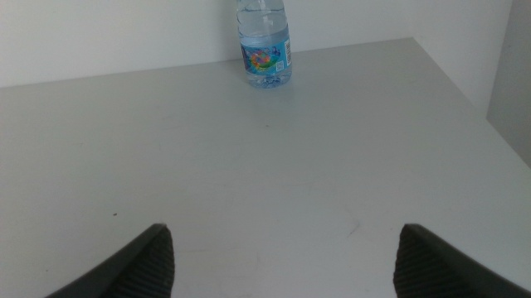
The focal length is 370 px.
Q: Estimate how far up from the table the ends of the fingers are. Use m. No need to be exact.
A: The drop is 0.14 meters.
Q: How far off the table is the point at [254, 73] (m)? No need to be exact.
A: It's 0.02 meters up.
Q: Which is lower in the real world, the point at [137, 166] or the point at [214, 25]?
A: The point at [137, 166] is lower.
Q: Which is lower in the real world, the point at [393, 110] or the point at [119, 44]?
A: It's the point at [393, 110].
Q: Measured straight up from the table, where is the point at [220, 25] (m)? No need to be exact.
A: Its height is 0.06 meters.
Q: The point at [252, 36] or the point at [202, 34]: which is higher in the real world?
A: The point at [252, 36] is higher.
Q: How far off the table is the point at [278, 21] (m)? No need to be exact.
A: It's 0.08 meters up.
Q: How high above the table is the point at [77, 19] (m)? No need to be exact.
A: It's 0.09 meters up.
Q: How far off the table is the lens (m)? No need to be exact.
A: The camera is at 0.23 meters.
